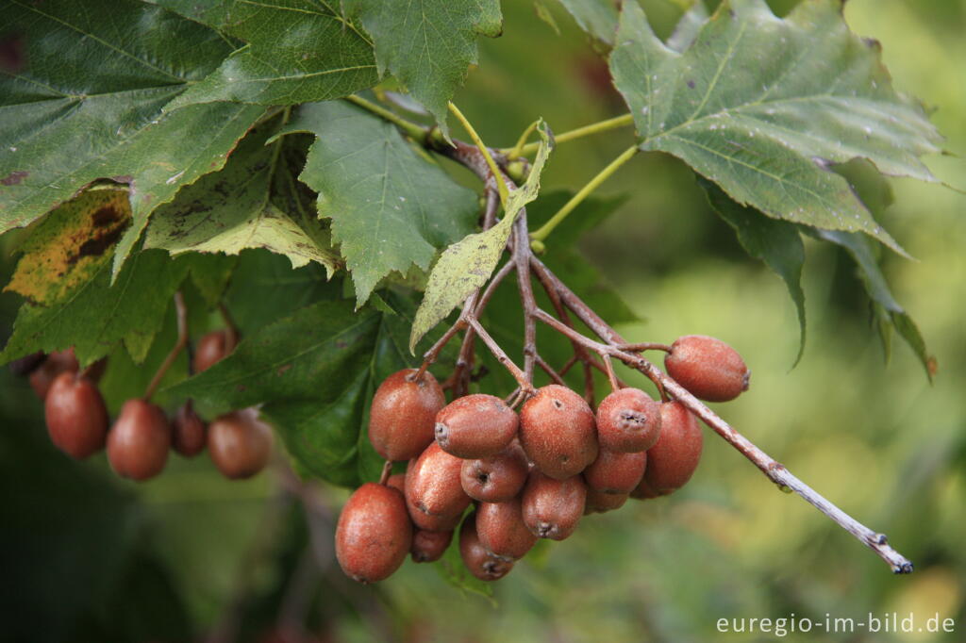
quick check: the berry cluster at <521, 463> or the green stem at <576, 133> closer to cam? Answer: The berry cluster.
Not the length, the width: how wide is the reddish brown fruit at <373, 533>? Answer: Approximately 1.0 centimetres.
Roughly how long would you say the berry stem at <174, 350> is? Answer: Approximately 1.9 centimetres.
